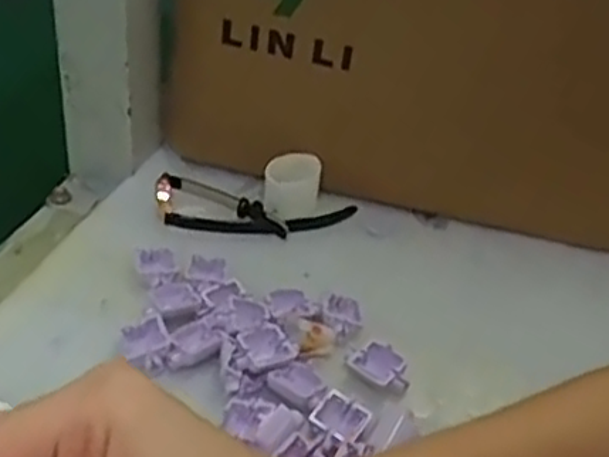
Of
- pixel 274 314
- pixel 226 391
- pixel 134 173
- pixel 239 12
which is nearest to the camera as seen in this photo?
pixel 226 391

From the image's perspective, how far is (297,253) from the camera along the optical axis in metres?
0.446

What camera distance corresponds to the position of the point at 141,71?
0.457m

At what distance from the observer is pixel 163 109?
488mm

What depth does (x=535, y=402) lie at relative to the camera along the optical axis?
295 mm

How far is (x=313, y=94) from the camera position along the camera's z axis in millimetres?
457

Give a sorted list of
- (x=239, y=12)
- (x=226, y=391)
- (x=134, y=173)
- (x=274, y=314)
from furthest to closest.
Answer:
1. (x=134, y=173)
2. (x=239, y=12)
3. (x=274, y=314)
4. (x=226, y=391)

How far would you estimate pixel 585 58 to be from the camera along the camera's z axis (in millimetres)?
514

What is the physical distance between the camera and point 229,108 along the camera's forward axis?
47.3 centimetres

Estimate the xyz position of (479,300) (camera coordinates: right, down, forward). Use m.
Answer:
(0.090, 0.037, 0.444)

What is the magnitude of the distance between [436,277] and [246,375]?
0.132 metres

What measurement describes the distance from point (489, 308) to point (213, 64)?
0.192 metres

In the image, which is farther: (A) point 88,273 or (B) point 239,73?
(B) point 239,73

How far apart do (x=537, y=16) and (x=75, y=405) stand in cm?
36.6

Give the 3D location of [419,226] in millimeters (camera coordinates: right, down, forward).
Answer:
(62, -1, 467)

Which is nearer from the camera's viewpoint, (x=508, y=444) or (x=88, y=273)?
(x=508, y=444)

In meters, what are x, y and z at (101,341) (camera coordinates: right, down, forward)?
(-0.090, 0.050, 0.380)

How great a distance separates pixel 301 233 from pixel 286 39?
0.099m

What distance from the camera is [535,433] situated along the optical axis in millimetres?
278

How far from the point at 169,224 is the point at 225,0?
116 mm

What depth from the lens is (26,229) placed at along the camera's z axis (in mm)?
453

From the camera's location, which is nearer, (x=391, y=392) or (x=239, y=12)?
(x=391, y=392)

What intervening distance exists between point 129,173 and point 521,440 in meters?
0.278
